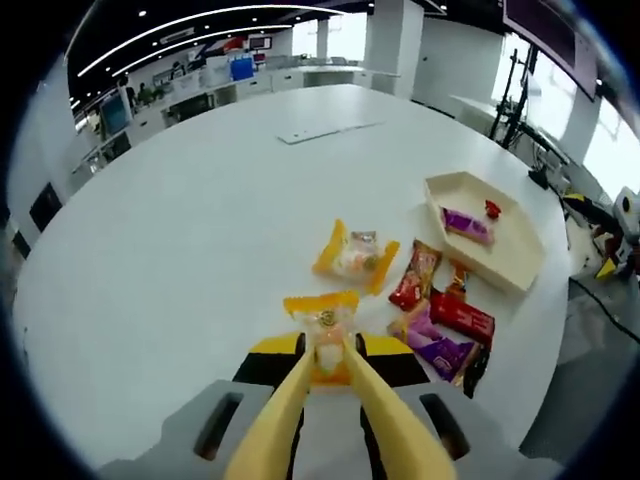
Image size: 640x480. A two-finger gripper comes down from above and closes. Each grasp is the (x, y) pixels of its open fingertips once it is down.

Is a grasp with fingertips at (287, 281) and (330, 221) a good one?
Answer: No

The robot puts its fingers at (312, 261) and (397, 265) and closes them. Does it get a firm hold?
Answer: Yes

